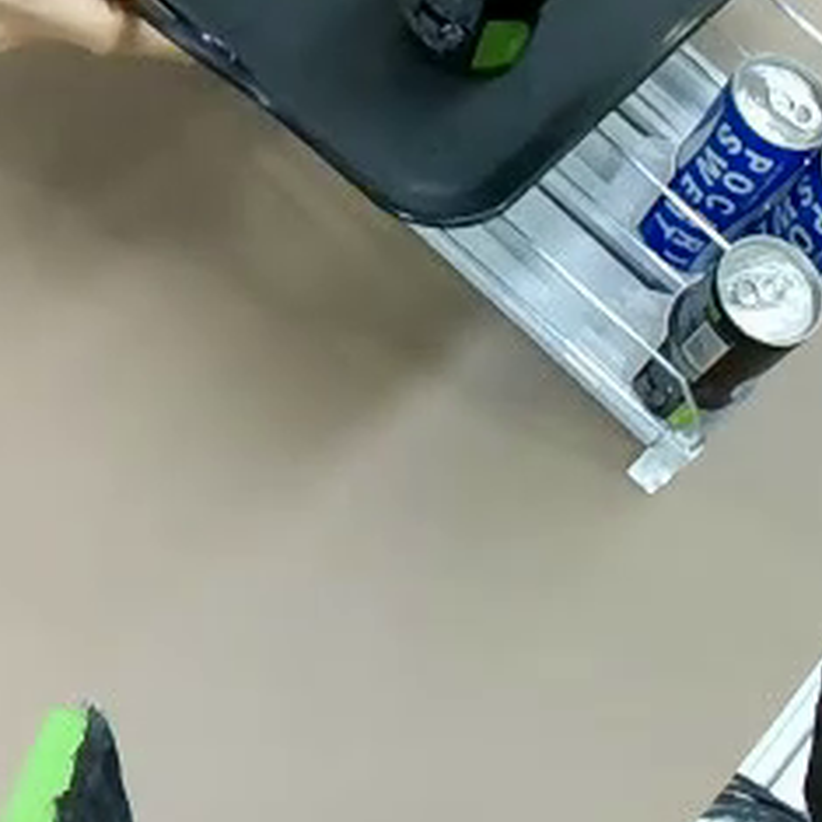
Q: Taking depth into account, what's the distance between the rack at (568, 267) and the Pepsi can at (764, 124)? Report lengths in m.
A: It comes to 0.145m.
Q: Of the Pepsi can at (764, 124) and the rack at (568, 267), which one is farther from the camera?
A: That would be the rack.
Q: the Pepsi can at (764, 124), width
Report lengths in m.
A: Close to 0.046m.
